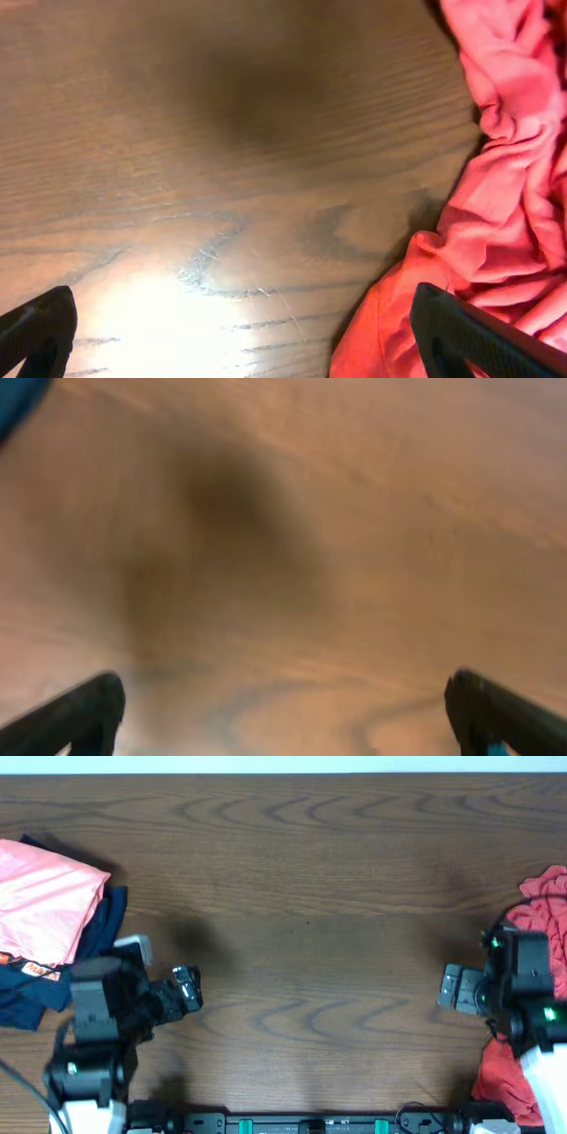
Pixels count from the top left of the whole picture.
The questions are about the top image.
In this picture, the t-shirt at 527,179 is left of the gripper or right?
Right
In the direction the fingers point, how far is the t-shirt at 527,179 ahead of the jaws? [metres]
0.151 m
